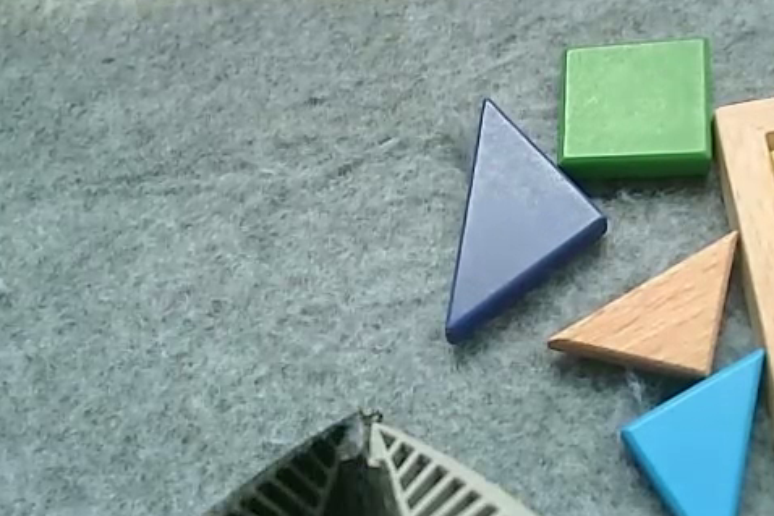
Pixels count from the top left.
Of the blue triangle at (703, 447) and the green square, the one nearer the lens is the blue triangle.
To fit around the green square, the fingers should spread 3.4 centimeters.
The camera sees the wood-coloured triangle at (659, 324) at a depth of 15.6 centimeters.
